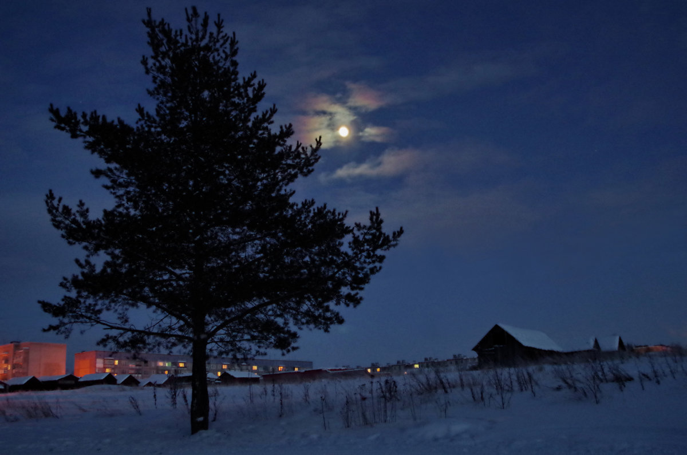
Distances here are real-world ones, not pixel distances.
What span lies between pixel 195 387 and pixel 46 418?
666cm

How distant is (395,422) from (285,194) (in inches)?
258

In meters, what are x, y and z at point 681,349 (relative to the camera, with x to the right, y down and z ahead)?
(12.49, 4.53, 16.77)

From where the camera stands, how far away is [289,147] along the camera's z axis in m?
13.3

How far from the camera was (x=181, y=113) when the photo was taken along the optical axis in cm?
1252

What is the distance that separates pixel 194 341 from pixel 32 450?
391 centimetres

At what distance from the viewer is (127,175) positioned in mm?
11922

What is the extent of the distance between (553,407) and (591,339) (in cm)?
3299

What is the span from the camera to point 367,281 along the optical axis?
12094mm

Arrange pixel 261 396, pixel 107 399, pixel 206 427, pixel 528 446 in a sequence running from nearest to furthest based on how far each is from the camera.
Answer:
pixel 528 446
pixel 206 427
pixel 261 396
pixel 107 399

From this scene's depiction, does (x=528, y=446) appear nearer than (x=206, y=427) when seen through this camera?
Yes

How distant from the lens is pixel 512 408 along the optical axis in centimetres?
916

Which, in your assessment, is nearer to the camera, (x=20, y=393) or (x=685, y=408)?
(x=685, y=408)

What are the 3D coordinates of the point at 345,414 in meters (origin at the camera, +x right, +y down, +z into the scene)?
(0.05, 4.51, 10.98)

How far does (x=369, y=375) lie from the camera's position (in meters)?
25.6

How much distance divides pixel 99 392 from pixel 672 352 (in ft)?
103

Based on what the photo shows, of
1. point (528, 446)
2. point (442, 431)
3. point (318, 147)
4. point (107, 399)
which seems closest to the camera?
point (528, 446)

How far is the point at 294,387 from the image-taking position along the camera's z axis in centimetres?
2131

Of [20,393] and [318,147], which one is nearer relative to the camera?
[318,147]

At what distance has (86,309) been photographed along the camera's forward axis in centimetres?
1175

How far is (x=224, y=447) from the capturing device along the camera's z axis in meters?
9.20

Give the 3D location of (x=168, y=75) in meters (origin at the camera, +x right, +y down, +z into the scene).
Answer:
(-4.94, -4.28, 12.81)

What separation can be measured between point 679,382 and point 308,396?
9.41 meters
